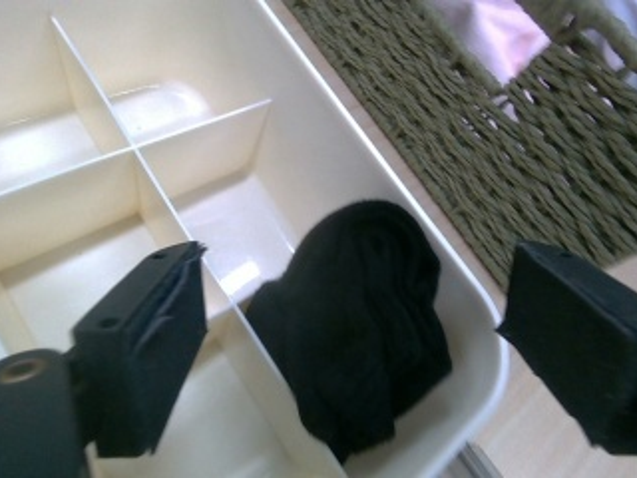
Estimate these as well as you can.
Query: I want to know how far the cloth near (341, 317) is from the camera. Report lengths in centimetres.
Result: Around 12.5 centimetres
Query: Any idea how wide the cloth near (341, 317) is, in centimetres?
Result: Around 5.6 centimetres
